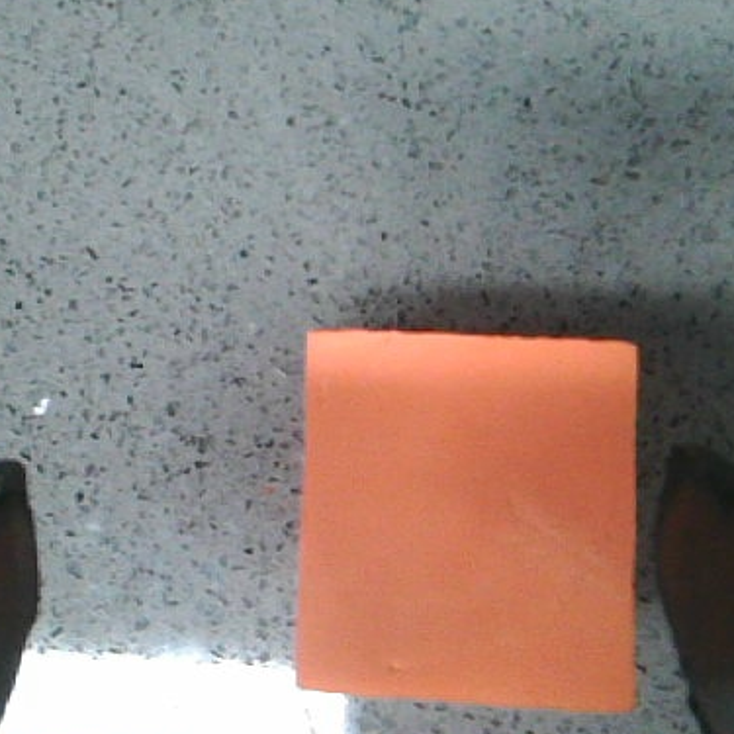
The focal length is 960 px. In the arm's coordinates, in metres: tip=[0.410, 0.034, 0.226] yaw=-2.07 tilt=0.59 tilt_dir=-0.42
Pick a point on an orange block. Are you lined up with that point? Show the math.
Orange block: at (470, 496)
Spot straight below the gripper: (383, 516)
Gap right in the picture: about 0.016 m
Gap up in the picture: about 0.003 m
Picture right, in the arm's axes = (cos(yaw), sin(yaw)) = (cos(-2.07), sin(-2.07)) = (-0.479, -0.878)
Picture up, in the arm's axes = (-sin(yaw), cos(yaw)) = (0.878, -0.479)
Move = gap right * picture right + gap up * picture up = 0.016 * (-0.479, -0.878) + 0.003 * (0.878, -0.479) = (-0.005, -0.015) m
Goal = tip + move = (0.410, 0.034) + (-0.005, -0.015) = (0.405, 0.019) m
Distance to move = sqrt((-0.005)^2 + (-0.015)^2) = 0.016 m
Lined up (within 0.02 m)? 0.016 < 0.02, so yes
